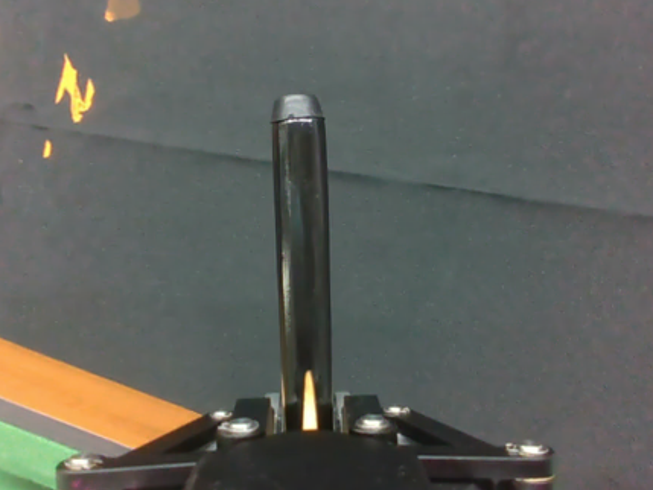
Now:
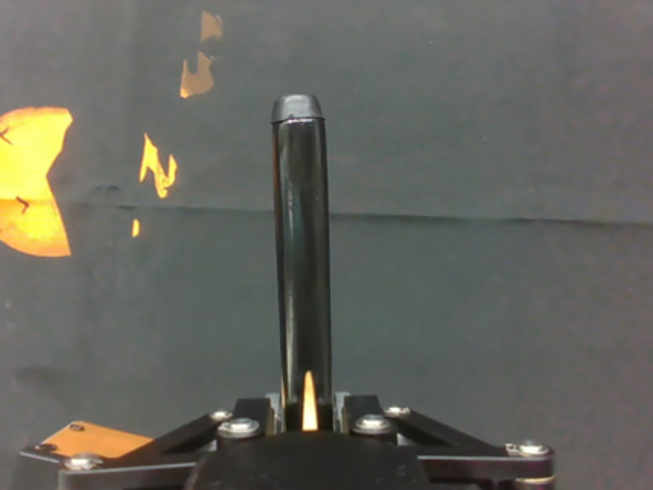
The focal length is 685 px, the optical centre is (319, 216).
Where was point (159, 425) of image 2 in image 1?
[56, 346]
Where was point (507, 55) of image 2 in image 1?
[452, 11]
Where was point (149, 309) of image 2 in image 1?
[55, 232]
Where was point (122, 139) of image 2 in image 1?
[42, 58]
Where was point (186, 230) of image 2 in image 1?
[98, 158]
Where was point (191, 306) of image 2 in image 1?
[95, 234]
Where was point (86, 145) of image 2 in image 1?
[6, 60]
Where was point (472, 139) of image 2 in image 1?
[402, 97]
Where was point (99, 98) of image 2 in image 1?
[24, 13]
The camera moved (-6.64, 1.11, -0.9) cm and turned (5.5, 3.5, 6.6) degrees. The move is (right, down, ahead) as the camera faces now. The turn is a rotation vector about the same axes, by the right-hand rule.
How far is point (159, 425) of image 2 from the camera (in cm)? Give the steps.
In image 1: (56, 346)
Lens distortion: small
Without the rotation = (56, 346) rotated by (-5.5, -3.5, -6.6) degrees = (21, 454)
Disparity in x = 21 - 159 = -138 px
Pixels from centre = 21 - 319 = -298 px
Depth = (focal length × move right - pixels from centre × move ahead) / disparity = (685 × (-6.64) - (-298) × (-0.9)) / (-138) = (-4548.4 - 268.2) / (-138) = -4816.6 / (-138) = 34.9 cm
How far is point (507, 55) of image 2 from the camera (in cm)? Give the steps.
In image 1: (452, 11)
Lens distortion: small
Without the rotation = (452, 11) rotated by (-5.5, -3.5, -6.6) degrees = (387, 71)
Disparity in x = 387 - 507 = -120 px
Pixels from centre = 387 - 319 = 68 px
Depth = (focal length × move right - pixels from centre × move ahead) / disparity = (685 × (-6.64) - 68 × (-0.9)) / (-120) = (-4548.4 - (-61.2)) / (-120) = -4487.2 / (-120) = 37.4 cm
